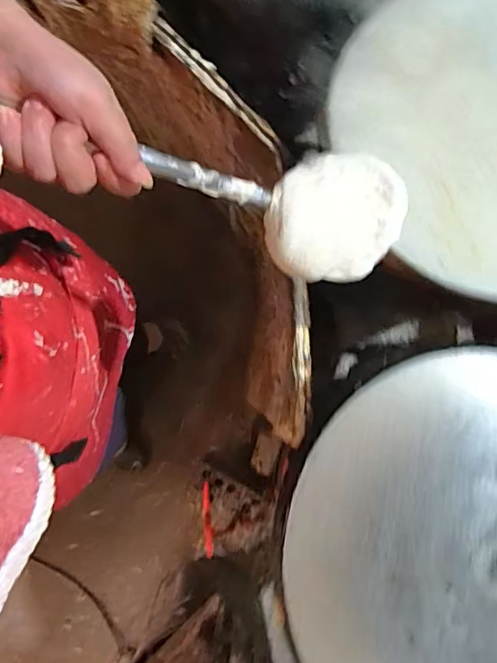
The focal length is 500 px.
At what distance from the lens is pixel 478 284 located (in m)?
0.516

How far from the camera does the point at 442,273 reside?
51.9cm

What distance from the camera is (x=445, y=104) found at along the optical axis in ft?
1.735

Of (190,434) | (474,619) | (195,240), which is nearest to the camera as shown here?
(474,619)

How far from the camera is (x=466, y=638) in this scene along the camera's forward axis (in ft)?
1.591

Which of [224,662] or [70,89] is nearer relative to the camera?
[70,89]

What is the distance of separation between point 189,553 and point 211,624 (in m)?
0.427

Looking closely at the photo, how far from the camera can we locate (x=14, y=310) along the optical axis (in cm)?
39.9

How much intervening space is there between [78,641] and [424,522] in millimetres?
1185

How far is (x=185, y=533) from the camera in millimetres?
1353

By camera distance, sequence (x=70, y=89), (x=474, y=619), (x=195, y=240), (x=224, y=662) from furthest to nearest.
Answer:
(x=195, y=240) → (x=224, y=662) → (x=474, y=619) → (x=70, y=89)

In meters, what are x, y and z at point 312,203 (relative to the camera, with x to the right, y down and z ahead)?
(0.048, -0.099, 0.368)

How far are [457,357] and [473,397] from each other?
0.040 meters

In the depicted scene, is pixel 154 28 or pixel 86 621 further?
pixel 86 621

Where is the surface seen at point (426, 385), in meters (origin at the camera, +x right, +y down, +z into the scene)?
(0.175, 0.049, 0.504)

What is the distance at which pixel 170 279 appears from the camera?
1.297m

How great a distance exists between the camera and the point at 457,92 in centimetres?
53.1

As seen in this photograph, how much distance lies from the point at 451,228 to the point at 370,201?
197mm

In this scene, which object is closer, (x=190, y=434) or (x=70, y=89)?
(x=70, y=89)

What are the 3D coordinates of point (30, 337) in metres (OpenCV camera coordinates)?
(-0.172, 0.001, 0.400)

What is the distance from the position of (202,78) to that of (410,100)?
275 mm

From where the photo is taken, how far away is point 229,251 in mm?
1288

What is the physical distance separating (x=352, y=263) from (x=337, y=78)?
270mm
